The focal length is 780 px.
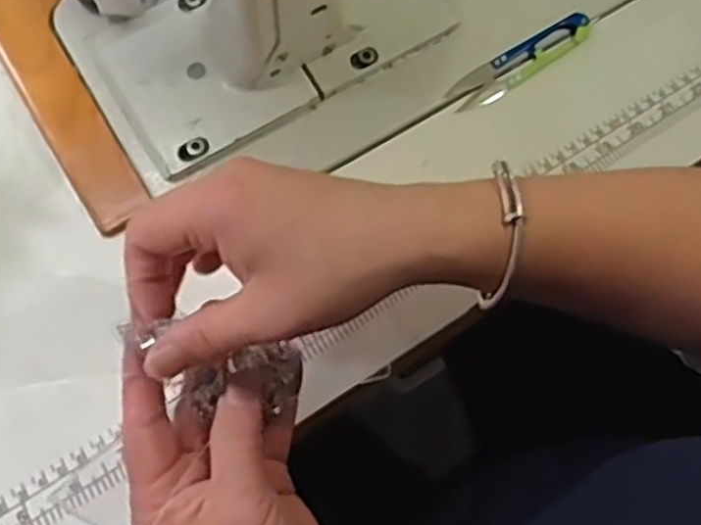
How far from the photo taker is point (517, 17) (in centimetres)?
49.1

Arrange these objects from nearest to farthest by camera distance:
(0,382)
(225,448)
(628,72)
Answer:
1. (225,448)
2. (0,382)
3. (628,72)

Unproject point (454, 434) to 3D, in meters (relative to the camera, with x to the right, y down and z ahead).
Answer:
(0.100, 0.160, 0.751)

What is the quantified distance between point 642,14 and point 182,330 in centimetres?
38.1

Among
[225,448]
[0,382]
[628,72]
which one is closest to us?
[225,448]

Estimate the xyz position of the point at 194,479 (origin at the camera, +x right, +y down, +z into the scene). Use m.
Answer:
(-0.063, 0.089, 0.346)

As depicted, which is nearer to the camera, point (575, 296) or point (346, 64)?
point (575, 296)

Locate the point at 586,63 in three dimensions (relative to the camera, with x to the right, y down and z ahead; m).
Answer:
(0.168, -0.141, 0.530)

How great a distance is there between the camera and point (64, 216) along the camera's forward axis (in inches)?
18.11

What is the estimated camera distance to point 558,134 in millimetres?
542

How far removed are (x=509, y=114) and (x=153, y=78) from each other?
0.24 metres

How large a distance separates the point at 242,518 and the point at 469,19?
0.32 metres

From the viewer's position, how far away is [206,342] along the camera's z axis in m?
0.32

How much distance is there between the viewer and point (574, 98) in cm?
53.6

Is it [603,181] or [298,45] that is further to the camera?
[298,45]

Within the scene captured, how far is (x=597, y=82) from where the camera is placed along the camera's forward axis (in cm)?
53.1

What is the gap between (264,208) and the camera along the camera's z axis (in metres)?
0.30

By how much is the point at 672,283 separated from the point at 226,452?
201 mm

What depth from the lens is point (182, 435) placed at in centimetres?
35.5

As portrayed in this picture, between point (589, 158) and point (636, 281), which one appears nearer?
point (636, 281)

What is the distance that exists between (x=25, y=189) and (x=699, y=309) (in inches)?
14.47

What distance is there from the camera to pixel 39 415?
42.6cm

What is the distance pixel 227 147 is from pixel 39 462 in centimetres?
18.7
